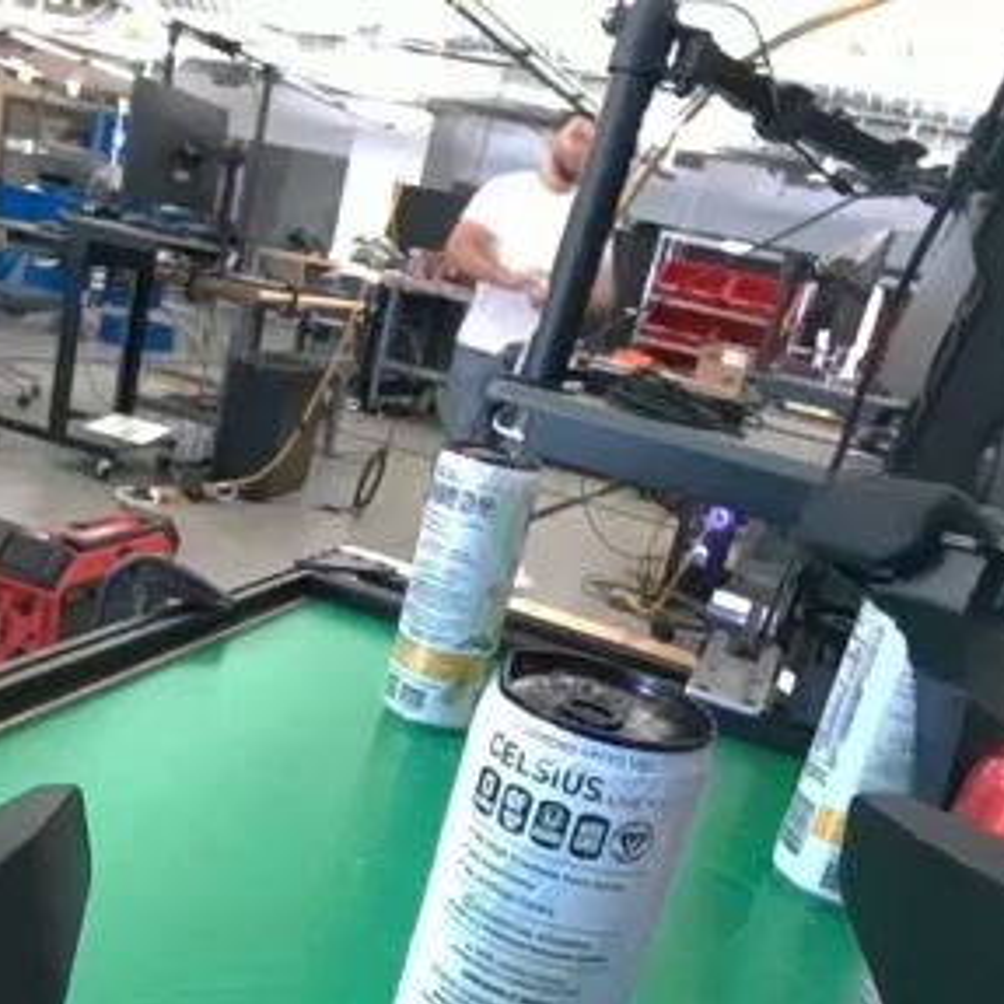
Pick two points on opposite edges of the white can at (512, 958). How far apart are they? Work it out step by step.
Real size: about 5.1 cm
Opposite edges: (417, 928), (627, 994)
Size in pixels = sqrt((627 - 417)^2 + (994 - 928)^2) = 220 px
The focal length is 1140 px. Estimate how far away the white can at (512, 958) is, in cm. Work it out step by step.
Depth = focal length * real size / size in pixels = 1140 * 5.1 / 220 = 26.4 cm
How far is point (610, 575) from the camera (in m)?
3.222
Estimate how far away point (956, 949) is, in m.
0.090
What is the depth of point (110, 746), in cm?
52.3
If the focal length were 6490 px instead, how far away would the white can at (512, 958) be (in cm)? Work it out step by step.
Depth = focal length * real size / size in pixels = 6490 * 5.1 / 220 = 150.4 cm
